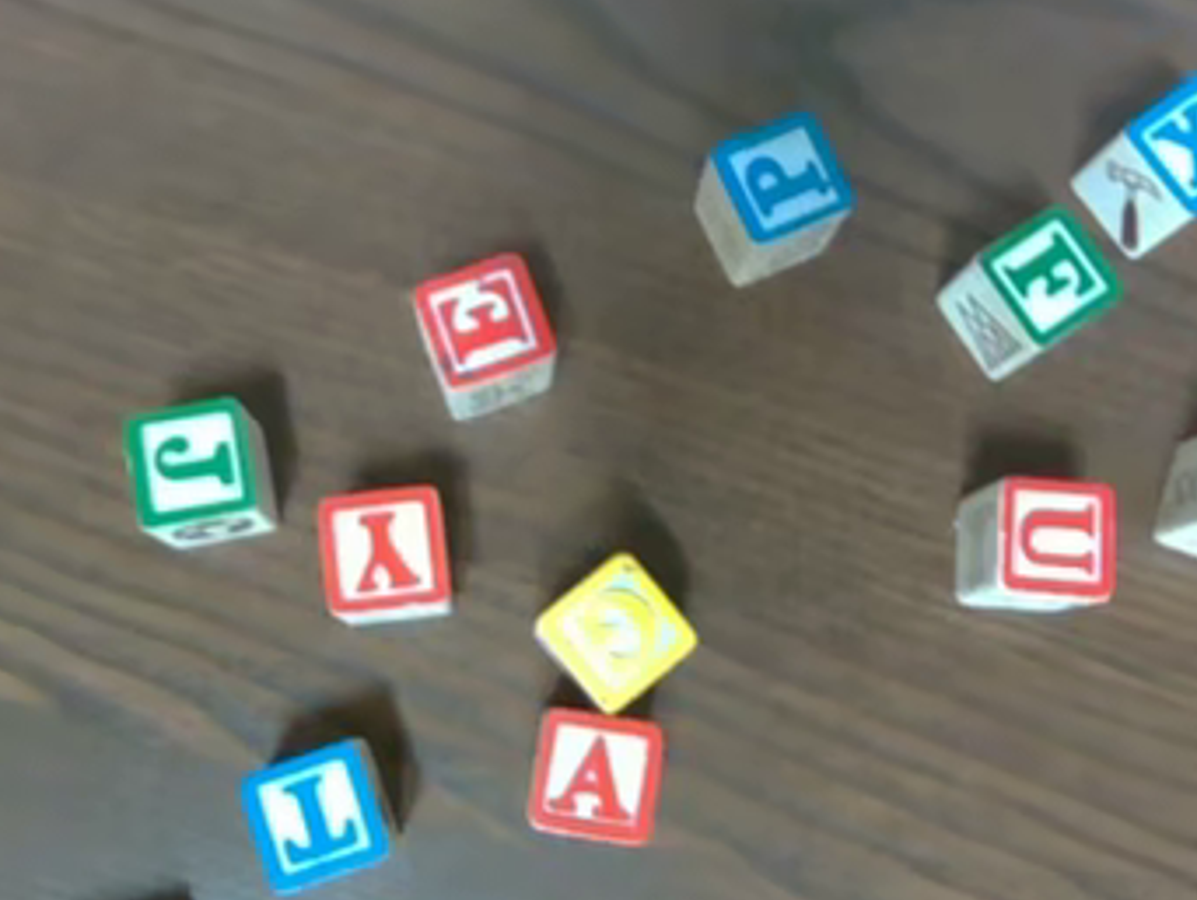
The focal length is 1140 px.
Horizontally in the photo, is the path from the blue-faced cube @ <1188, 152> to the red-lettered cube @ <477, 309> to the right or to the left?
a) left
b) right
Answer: a
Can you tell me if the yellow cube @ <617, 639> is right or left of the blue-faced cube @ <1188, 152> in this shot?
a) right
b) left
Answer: b
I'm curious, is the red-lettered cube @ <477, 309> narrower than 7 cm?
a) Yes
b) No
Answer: a
